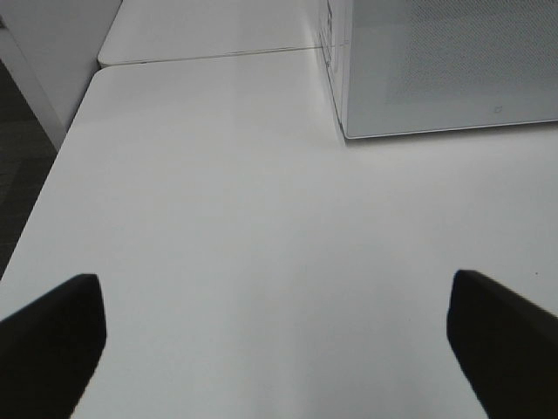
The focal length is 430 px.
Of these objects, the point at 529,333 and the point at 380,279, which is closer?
the point at 529,333

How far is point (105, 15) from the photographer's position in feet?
2.56

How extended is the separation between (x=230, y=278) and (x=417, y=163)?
250 mm

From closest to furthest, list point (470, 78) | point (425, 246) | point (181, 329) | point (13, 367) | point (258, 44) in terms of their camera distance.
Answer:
point (13, 367) < point (181, 329) < point (425, 246) < point (470, 78) < point (258, 44)

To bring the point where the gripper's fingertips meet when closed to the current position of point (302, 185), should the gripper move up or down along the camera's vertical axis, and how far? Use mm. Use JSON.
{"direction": "up", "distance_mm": 37}

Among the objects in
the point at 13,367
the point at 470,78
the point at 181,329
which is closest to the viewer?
the point at 13,367

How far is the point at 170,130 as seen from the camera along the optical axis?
0.58 meters

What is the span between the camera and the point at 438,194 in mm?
465

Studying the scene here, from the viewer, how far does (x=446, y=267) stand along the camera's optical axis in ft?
1.32

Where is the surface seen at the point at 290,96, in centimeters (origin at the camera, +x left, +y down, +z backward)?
(-1.9, -13.3, -60.9)

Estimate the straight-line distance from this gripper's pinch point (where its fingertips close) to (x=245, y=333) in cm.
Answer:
27.3

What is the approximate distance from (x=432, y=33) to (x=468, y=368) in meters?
0.38

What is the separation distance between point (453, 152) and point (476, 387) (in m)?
0.44

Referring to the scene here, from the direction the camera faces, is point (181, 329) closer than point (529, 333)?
No

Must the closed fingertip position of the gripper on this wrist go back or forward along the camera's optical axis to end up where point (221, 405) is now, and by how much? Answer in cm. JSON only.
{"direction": "forward", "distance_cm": 21.7}

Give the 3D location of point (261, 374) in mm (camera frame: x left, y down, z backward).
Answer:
(13, 150, -351)

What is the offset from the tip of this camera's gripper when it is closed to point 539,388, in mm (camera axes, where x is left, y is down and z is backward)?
(-51, 7, 36)

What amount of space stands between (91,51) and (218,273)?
49.2 cm

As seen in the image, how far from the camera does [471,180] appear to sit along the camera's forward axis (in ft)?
1.55

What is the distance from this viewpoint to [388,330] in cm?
36.8

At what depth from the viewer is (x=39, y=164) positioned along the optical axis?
1.51 meters

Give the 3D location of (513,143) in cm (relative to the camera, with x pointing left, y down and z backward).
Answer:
(-27.4, -5.4, -50.5)

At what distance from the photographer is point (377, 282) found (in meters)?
0.40

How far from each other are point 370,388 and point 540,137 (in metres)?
0.36

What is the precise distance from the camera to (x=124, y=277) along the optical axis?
1.402 feet

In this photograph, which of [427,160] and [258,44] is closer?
[427,160]

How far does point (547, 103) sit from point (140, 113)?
51.4cm
